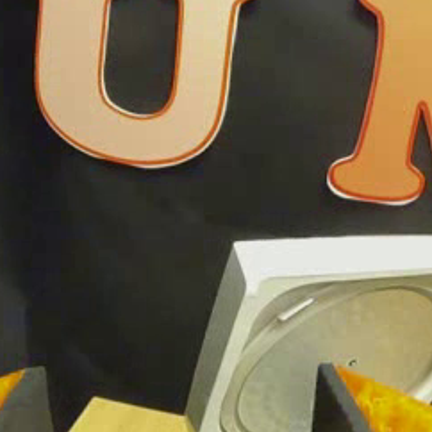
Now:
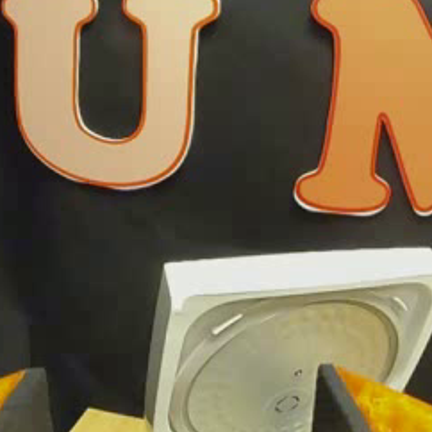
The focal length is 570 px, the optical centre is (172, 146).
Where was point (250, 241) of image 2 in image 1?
[282, 227]
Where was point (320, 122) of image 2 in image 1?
[359, 107]
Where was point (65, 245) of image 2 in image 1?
[78, 225]
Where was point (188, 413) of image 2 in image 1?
[238, 404]
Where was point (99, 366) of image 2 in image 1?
[106, 356]
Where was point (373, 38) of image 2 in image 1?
[418, 25]
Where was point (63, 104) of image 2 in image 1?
[87, 76]
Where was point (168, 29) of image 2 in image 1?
[208, 3]
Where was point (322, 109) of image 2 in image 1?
[361, 94]
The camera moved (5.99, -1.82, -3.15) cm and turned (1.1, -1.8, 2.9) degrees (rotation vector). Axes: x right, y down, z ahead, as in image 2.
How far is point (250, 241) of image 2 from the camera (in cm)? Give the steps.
Same point in image 1: (282, 227)
Lens distortion: too large to triangulate
Depth ≈ 74.6 cm
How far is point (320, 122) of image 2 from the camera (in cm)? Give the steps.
Same point in image 1: (359, 107)
Lens distortion: too large to triangulate
Depth ≈ 68.5 cm
